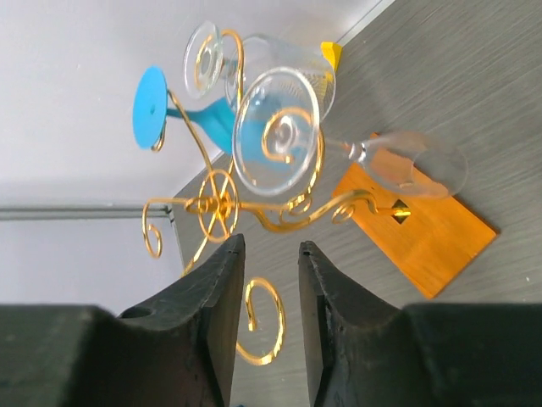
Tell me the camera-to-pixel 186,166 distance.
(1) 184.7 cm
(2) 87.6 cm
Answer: (2)
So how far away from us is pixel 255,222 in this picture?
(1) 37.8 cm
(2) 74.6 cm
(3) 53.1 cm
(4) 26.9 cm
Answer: (2)
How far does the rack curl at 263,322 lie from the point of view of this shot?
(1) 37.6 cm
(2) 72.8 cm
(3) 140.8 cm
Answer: (2)
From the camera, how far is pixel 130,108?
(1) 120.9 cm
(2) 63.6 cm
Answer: (2)
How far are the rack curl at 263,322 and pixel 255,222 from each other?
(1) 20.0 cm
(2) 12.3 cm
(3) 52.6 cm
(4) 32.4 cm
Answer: (1)
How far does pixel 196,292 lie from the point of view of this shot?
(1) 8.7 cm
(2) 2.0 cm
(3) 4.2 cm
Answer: (1)
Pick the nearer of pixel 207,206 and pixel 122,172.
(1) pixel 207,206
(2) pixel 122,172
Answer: (1)
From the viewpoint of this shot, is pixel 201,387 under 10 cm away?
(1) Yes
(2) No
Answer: (1)
